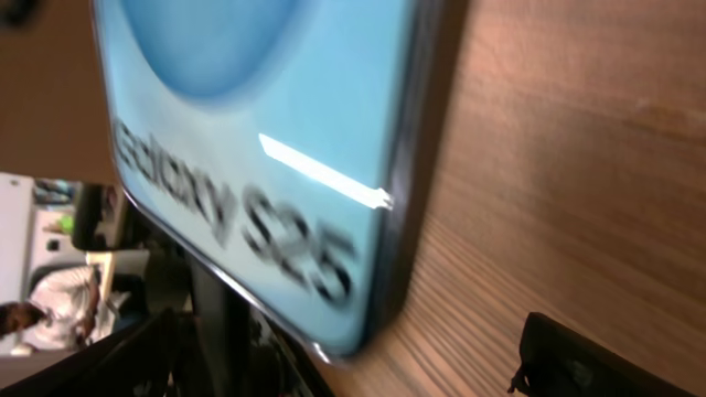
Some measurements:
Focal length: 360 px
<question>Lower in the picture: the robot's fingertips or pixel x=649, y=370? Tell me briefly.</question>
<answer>Pixel x=649, y=370 is lower in the picture.</answer>
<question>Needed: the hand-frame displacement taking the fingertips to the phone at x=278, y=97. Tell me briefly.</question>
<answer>It's 0.3 inches to the left, 2.6 inches up and 1.3 inches back.</answer>
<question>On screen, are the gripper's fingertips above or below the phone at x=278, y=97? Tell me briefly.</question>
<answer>In the photo, the gripper's fingertips are below the phone at x=278, y=97.</answer>
